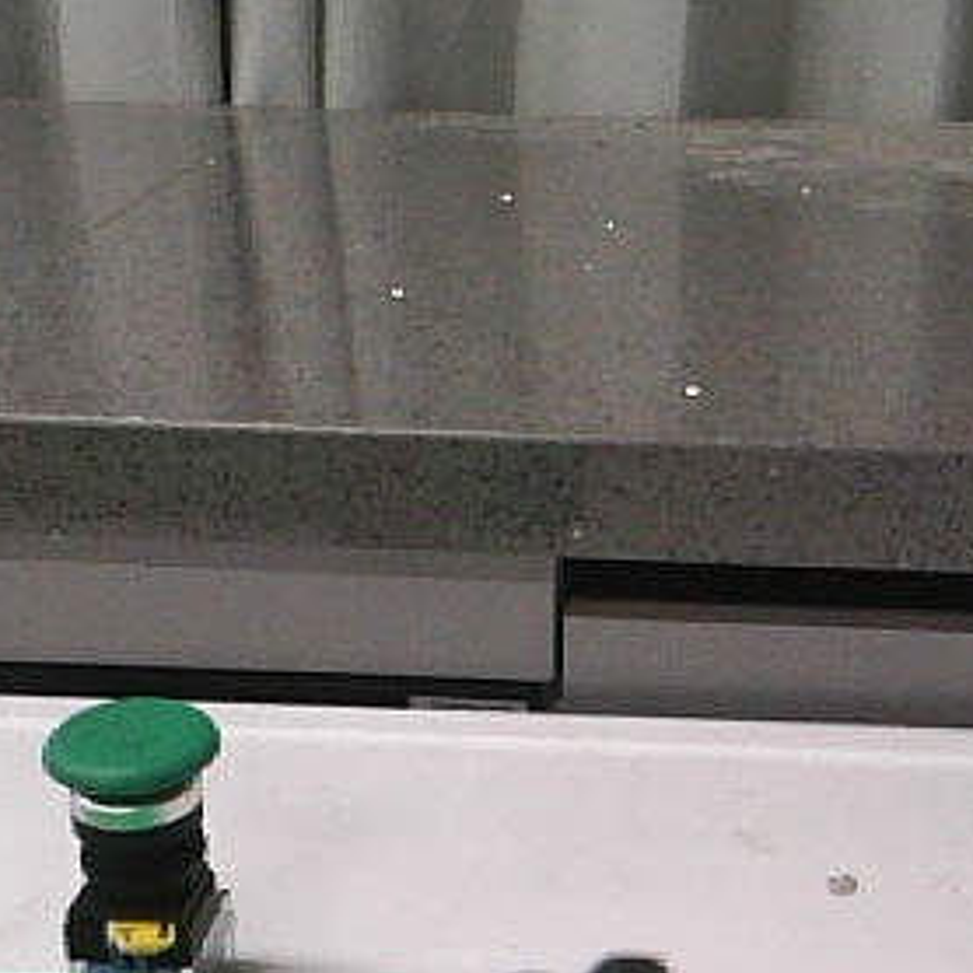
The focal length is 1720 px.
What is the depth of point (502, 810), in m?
0.504
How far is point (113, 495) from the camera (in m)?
0.526
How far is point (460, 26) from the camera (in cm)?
96.8
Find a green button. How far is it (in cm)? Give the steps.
Position in the image: (134, 747)
Edge pixels: (47, 749), (218, 749)
Size in the image = 218 − 47 = 171 px
Real size ≈ 3.7 cm
Distance from the camera = focal length × real size / size in the image = 1720 × 3.7 / 171 = 37.2 cm
